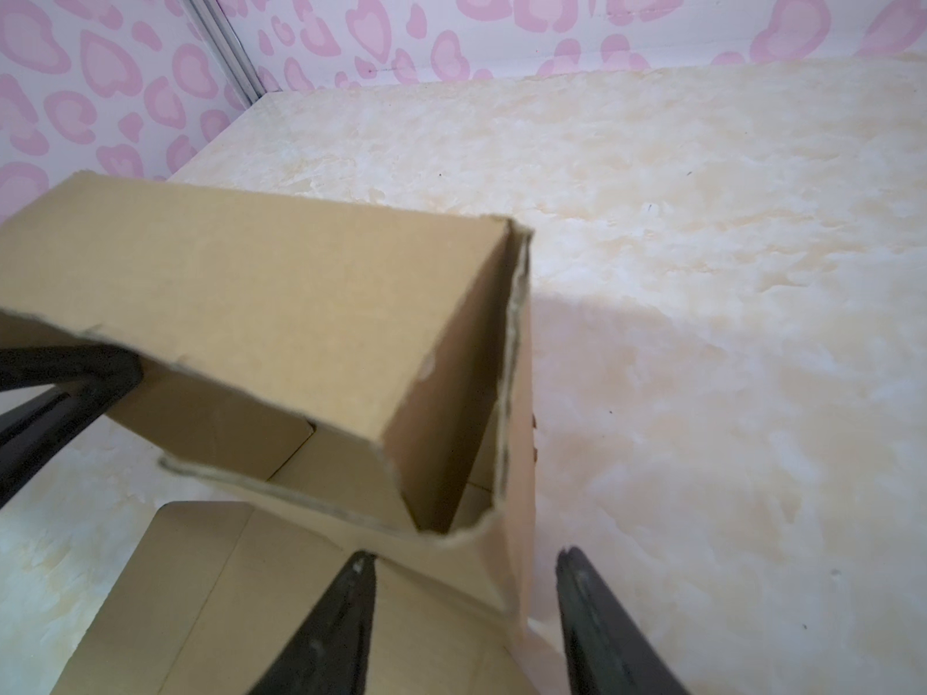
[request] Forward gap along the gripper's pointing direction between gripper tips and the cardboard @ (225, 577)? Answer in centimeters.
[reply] 7.8
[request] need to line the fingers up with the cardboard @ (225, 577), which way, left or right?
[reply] left
